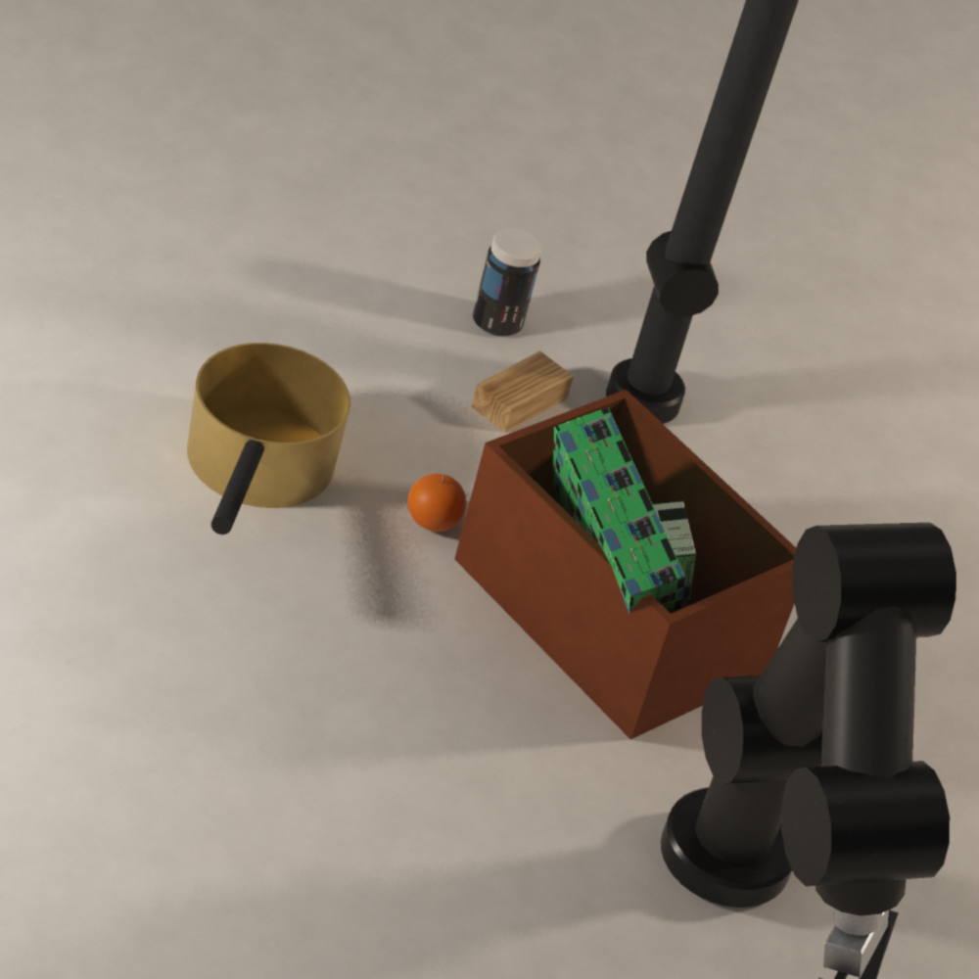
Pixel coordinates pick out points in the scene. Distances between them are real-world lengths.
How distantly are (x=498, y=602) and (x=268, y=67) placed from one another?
1006mm

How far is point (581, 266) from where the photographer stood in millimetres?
3483

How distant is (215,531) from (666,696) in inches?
19.35

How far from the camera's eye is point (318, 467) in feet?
9.938

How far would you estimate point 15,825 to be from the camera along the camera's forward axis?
2.637 meters

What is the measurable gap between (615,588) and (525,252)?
0.593 m

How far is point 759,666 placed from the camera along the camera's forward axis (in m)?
2.971

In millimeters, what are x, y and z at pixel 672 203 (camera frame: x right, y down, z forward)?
(237, -372, 3627)

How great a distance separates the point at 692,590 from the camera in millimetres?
3039

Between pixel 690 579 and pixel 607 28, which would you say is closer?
pixel 690 579

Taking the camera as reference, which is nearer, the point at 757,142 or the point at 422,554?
the point at 422,554

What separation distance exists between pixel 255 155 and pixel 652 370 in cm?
62.8

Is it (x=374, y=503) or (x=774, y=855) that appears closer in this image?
(x=774, y=855)

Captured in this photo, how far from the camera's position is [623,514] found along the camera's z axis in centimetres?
281.8

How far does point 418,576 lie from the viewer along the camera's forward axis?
3005 mm

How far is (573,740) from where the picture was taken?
286.7 cm

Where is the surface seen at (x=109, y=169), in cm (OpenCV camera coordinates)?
(-46.8, -39.3, 343.7)

